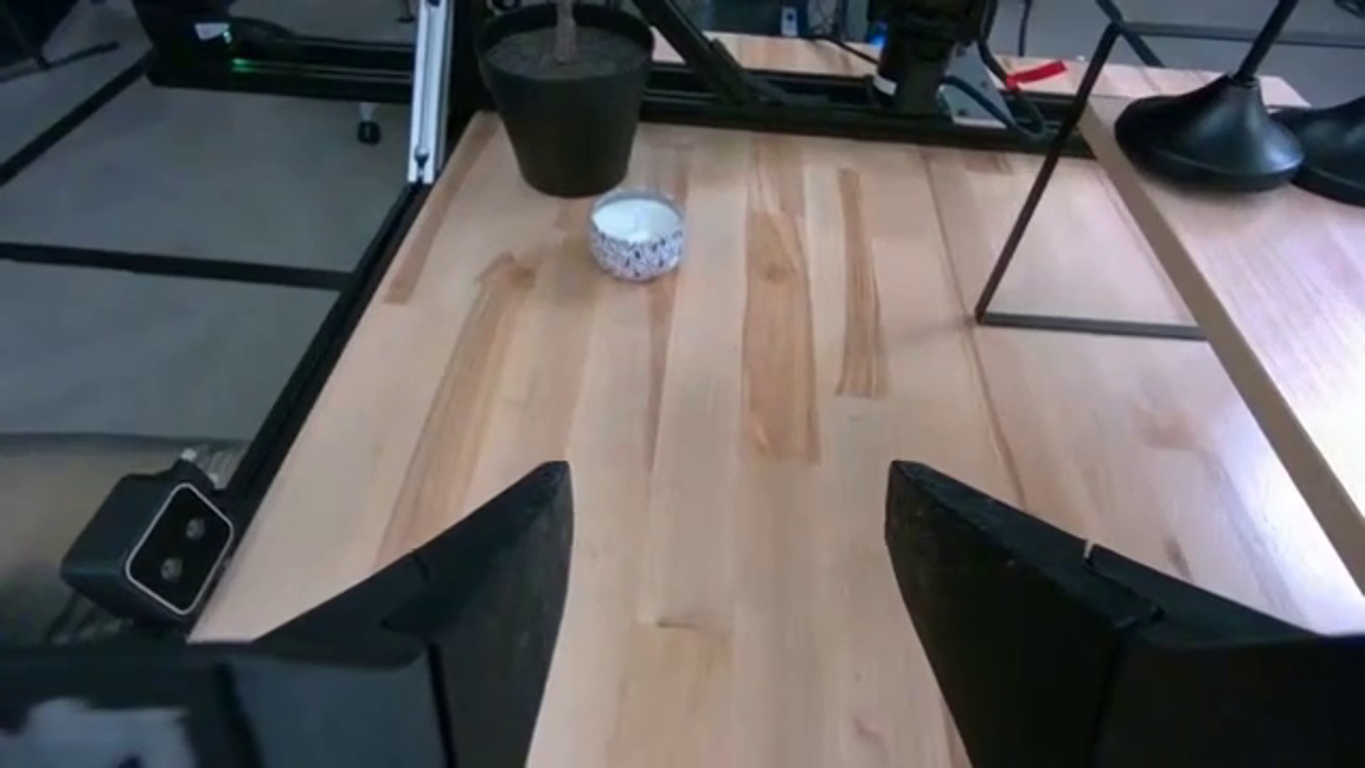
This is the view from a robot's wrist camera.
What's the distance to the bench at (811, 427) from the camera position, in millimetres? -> 379
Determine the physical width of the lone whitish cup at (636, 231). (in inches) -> 2.3
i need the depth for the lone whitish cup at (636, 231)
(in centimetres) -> 43.1
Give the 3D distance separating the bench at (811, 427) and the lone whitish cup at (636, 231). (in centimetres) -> 16.2
